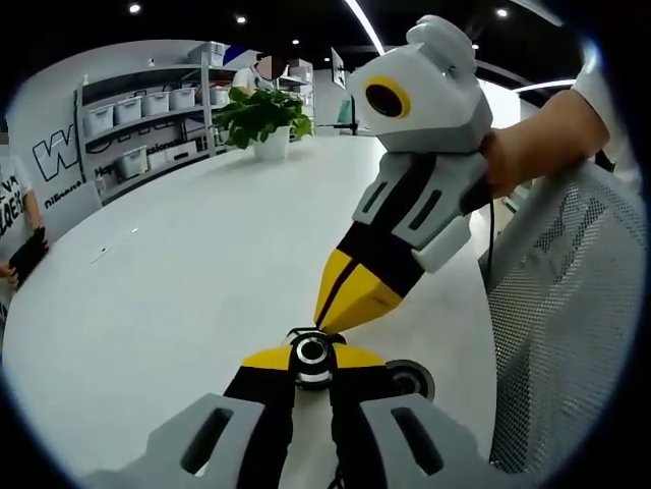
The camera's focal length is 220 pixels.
Input: Camera distance of the wheel seen at (x=310, y=352)? No need to be exact. Answer in a sentence.
Output: The depth is 13 centimeters.
Input: Which one is less deep in the scene, the surface at (x=473, y=323) or the surface at (x=475, y=159)? Tell me briefly.
Output: Looks like the surface at (x=475, y=159).
Input: what depth is the surface at (x=341, y=80) at
No need to be exact. Answer in a sentence.
Output: It's 163 centimeters away.
Input: Does the surface at (x=232, y=299) or the surface at (x=246, y=215) sit farther from the camera? Tell me briefly.
Output: The surface at (x=246, y=215).
